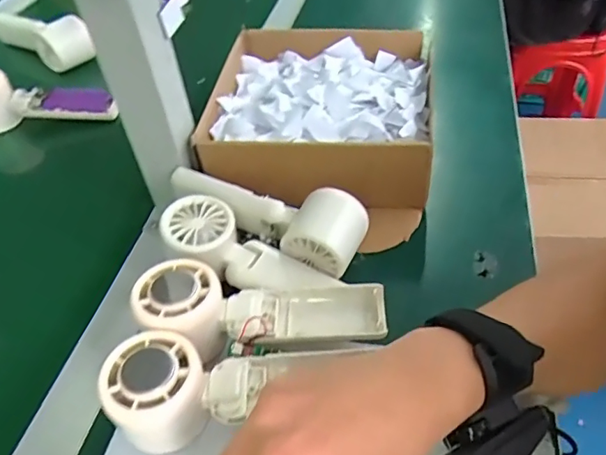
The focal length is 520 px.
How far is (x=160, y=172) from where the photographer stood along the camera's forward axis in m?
0.457

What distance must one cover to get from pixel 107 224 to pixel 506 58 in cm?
55.8

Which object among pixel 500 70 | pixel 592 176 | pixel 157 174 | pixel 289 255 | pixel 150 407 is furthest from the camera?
pixel 592 176

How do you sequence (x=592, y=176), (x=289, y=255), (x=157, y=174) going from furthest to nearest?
(x=592, y=176) → (x=157, y=174) → (x=289, y=255)

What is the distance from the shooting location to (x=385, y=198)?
0.451 meters

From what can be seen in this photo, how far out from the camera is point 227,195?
0.431 m

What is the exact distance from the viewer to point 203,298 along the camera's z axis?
1.125 ft

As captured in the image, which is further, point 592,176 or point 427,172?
point 592,176

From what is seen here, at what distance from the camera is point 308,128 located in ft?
1.485

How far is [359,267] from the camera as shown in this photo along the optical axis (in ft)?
1.409

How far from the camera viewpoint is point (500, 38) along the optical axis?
69.7 cm

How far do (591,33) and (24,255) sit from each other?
1311mm

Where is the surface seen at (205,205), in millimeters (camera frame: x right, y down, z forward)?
(-75, -17, 407)

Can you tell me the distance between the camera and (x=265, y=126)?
0.467m

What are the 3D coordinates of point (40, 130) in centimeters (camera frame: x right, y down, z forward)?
(-30.2, -11.2, 62.4)

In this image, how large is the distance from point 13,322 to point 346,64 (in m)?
0.565

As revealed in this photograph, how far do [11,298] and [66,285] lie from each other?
6.9 centimetres

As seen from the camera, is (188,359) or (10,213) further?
(10,213)

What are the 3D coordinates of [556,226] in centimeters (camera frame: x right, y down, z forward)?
(49.7, -0.2, 98.6)

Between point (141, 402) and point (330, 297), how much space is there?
14.1cm

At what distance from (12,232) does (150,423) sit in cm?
49.9

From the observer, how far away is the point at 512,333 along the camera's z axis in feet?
0.865

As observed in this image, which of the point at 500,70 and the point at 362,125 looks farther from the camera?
the point at 500,70
